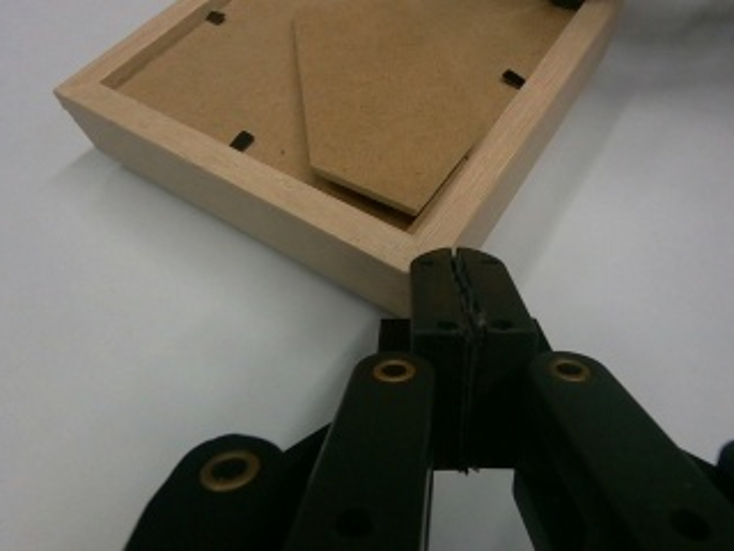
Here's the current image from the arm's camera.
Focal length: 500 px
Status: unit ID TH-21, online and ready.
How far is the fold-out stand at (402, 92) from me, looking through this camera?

In this image, the depth of the fold-out stand at (402, 92) is roughly 13.3 cm.

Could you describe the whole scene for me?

A light wooden frame lies face down on a pale, plain surface, showing its brown backing board with an angled flap and small black tabs. In the foreground, a black gripper with brass-coloured rings at its joints points toward the corner of the frame, its jaws closed together.

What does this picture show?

It shows a black gripper in front of the corner of a wooden frame lying with its back up on a pale surface.

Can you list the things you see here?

I can see a wooden frame with a brown backing board and a flap, small black tabs, a black gripper and a pale surface.

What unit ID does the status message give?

The unit ID is TH-21.

